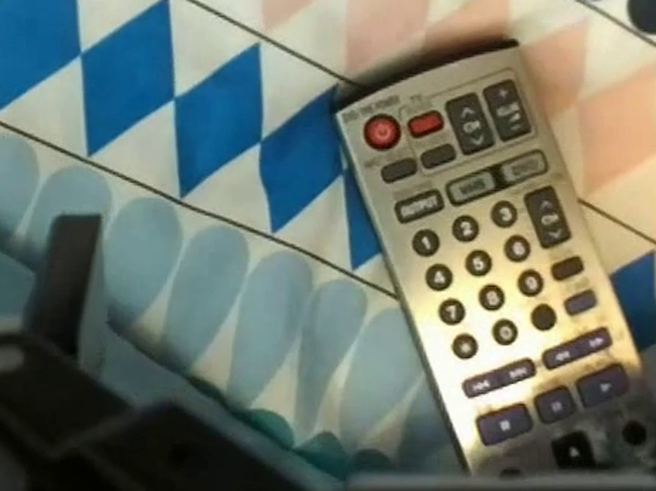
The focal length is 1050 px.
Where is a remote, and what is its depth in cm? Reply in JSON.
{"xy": [500, 277], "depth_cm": 26.0}
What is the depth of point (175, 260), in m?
0.256
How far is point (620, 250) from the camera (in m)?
0.275
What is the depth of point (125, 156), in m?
0.252
